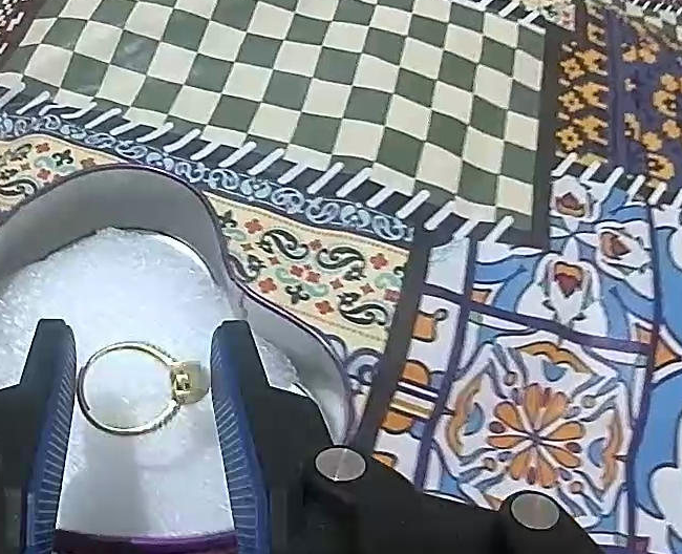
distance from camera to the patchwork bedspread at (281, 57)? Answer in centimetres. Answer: 22.9 cm
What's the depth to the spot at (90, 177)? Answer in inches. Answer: 6.2 in
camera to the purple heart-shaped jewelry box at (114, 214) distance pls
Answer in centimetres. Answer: 16.3 cm
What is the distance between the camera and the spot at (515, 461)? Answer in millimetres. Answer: 174 mm
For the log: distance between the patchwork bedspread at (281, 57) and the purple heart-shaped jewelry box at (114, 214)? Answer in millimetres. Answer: 100 mm
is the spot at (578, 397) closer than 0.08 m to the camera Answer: no
